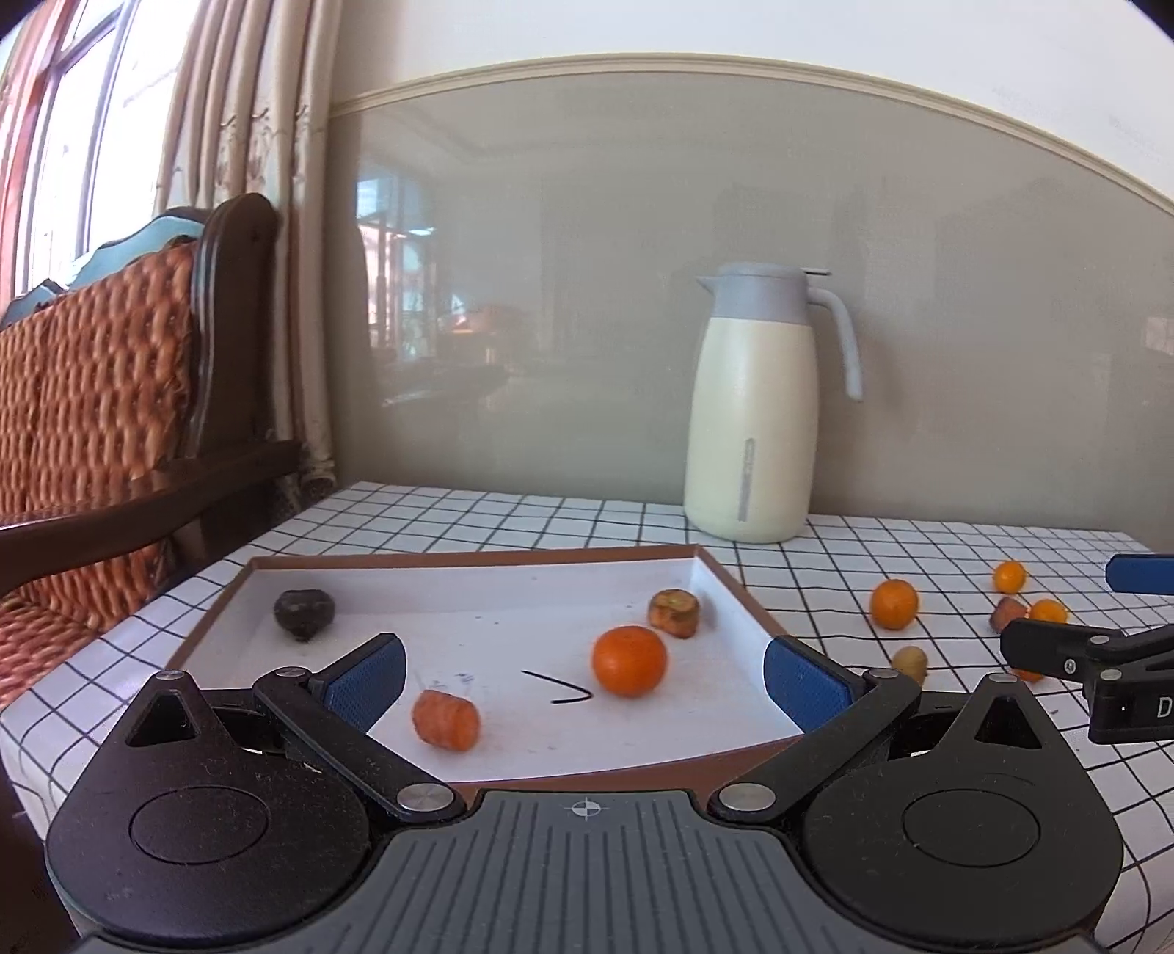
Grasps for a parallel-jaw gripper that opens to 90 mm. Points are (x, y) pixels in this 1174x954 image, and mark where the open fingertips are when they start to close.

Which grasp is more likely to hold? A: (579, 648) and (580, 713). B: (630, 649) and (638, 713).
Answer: B

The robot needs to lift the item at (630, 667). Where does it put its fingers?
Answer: [[553, 691], [690, 658]]

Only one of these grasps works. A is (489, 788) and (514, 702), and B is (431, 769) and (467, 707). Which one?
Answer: B

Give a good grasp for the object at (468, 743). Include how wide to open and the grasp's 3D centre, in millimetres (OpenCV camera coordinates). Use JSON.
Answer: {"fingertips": [[379, 724], [522, 739]], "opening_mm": 75, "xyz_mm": [-69, 113, 253]}

